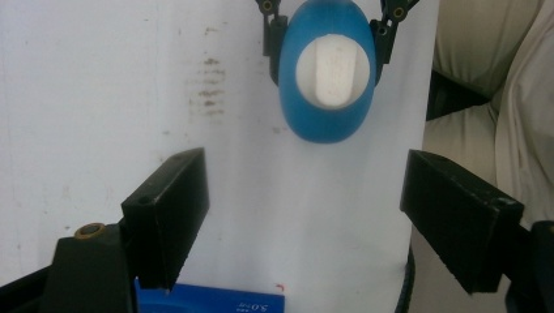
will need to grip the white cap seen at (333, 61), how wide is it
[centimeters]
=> 3.1 centimeters
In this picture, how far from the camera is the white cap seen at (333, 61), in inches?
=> 4.7 inches
